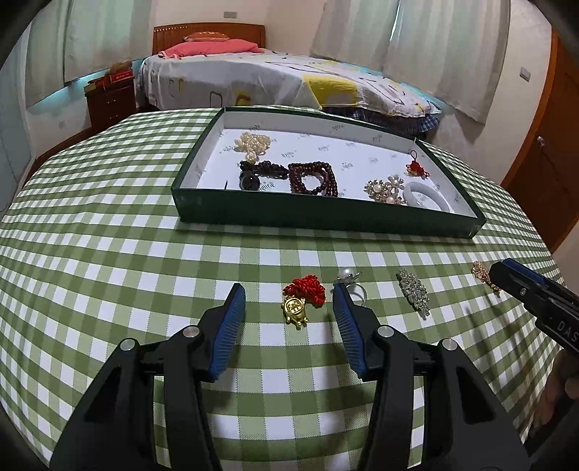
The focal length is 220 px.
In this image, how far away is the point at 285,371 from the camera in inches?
4.21

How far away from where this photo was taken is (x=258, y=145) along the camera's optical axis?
0.243 meters

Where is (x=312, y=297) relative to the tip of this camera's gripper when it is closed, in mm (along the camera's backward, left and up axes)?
(-6, -14, -5)

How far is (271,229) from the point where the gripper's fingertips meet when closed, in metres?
0.062

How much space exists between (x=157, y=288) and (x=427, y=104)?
167.1cm

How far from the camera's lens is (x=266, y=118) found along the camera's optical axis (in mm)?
298

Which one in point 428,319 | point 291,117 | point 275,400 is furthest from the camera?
point 291,117

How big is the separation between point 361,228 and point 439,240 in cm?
10.0

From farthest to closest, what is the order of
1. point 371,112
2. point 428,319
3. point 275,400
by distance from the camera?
point 371,112, point 428,319, point 275,400

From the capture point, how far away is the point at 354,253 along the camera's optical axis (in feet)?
0.566

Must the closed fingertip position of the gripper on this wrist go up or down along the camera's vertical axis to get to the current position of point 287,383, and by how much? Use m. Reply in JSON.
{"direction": "down", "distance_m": 0.047}

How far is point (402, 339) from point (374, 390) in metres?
0.062

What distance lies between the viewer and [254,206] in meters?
0.161

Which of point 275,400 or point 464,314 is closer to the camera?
point 275,400

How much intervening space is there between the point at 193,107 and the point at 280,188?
0.916m

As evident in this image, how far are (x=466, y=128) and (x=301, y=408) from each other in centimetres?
185.2

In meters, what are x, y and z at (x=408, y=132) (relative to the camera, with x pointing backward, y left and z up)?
(-1.037, -0.662, 0.572)

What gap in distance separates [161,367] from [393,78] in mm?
1967

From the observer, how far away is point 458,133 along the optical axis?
3.878 feet

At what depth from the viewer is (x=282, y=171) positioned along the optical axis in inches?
8.80

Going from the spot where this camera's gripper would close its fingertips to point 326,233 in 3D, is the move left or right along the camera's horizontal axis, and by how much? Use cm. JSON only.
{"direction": "right", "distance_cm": 3.0}

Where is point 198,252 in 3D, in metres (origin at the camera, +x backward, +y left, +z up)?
(-0.152, 0.067, -0.013)

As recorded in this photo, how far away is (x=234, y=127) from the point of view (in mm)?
301

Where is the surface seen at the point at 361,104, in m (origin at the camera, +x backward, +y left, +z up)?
(-0.585, -0.221, 0.402)

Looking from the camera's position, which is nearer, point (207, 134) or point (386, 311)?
point (386, 311)

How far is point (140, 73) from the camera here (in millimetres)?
1296

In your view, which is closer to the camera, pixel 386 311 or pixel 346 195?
pixel 386 311
